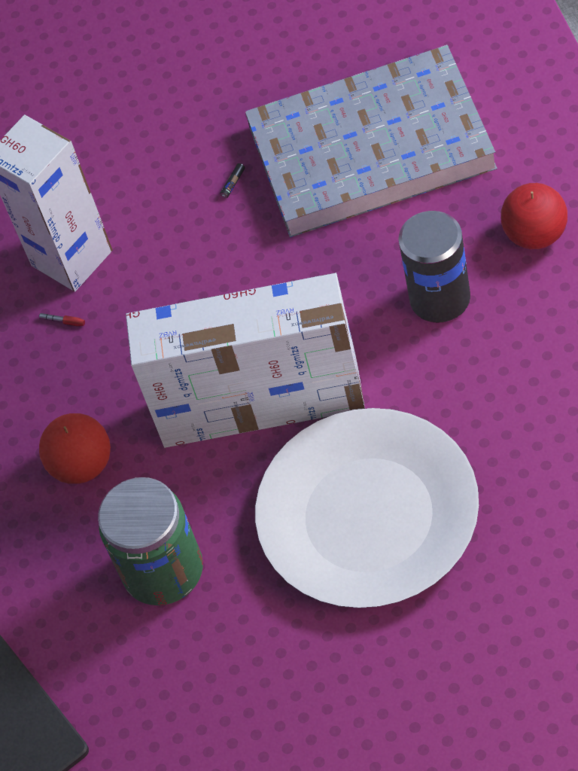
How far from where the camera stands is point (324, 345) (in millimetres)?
2166

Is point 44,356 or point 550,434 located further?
point 44,356

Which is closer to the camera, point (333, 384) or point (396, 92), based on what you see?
point (333, 384)

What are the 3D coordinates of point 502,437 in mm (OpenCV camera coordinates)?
(221, 54, 2237)

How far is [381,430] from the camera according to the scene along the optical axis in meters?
2.245

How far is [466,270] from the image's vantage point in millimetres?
2280

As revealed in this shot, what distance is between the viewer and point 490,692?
6.865ft

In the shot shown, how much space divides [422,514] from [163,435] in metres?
0.288

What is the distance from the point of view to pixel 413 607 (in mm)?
2152

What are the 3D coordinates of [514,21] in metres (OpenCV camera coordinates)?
(0.264, -0.426, 2.523)

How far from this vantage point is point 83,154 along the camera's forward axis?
8.253 ft

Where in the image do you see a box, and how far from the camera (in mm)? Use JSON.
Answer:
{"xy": [51, 203], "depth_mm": 2293}

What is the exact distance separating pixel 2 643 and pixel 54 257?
0.443m

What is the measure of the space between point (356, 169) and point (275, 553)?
477mm

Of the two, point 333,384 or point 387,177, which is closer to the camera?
point 333,384

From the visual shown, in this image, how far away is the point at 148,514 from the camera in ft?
6.903

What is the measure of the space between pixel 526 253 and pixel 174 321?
1.388 feet

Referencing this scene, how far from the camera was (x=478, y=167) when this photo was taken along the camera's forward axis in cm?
240.6
